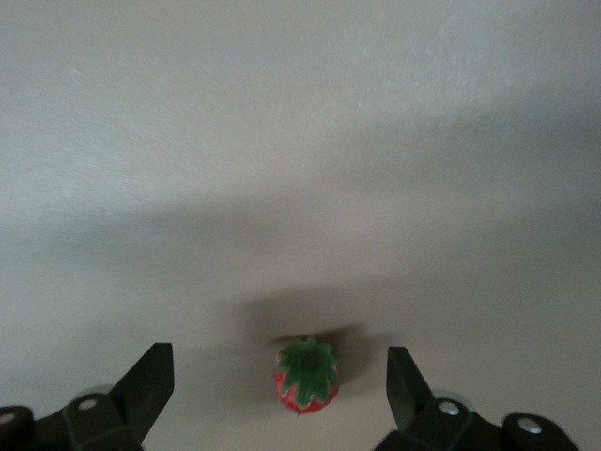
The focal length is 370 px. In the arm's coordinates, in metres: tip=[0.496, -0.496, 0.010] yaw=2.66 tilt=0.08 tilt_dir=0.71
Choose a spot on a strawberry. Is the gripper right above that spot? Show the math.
Strawberry: at (305, 375)
Spot straight below the gripper: (280, 367)
Error right in the picture ~ 0.012 m
Error up in the picture ~ -0.001 m
Picture right, in the arm's axes = (cos(yaw), sin(yaw)) = (cos(2.66), sin(2.66)) = (-0.886, 0.463)
Picture up, in the arm's axes = (-sin(yaw), cos(yaw)) = (-0.463, -0.886)
Move = error right * picture right + error up * picture up = 0.012 * (-0.886, 0.463) + (-0.001) * (-0.463, -0.886) = (-0.010, 0.006) m
New position = tip + move = (0.496, -0.496) + (-0.010, 0.006) = (0.486, -0.490) m
Distance to move = sqrt((-0.010)**2 + 0.006**2) = 0.012 m
Lined up (within 0.02 m)? 0.012 < 0.02, so yes
